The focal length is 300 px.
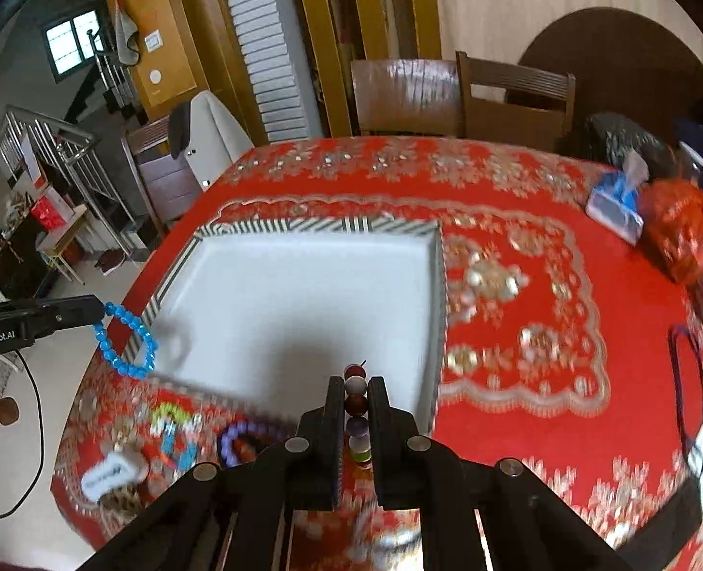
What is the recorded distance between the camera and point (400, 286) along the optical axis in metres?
0.306

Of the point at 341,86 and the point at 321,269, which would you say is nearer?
the point at 321,269

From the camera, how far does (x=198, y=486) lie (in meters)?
0.056

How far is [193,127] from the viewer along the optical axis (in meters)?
0.751

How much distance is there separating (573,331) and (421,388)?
17.6 centimetres

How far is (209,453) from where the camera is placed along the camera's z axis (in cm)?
21.7

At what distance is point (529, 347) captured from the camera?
0.243m

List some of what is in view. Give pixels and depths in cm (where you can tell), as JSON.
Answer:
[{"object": "blue bead bracelet", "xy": [127, 342]}, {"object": "purple bracelet", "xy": [238, 439]}, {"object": "counter", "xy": [540, 306], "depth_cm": 27.0}]

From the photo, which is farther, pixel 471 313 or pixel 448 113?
pixel 448 113

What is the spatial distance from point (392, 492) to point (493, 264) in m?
0.304

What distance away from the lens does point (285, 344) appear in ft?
0.920

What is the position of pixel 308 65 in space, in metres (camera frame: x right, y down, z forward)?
(-0.171, -0.903, 0.966)

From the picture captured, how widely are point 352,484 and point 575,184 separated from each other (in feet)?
1.915

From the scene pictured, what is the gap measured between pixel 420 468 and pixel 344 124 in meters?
1.157

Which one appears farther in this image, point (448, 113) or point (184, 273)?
point (448, 113)

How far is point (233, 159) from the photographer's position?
836mm

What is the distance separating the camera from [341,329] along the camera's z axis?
284 millimetres

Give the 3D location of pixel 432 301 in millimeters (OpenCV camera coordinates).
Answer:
(80, 15, 285)
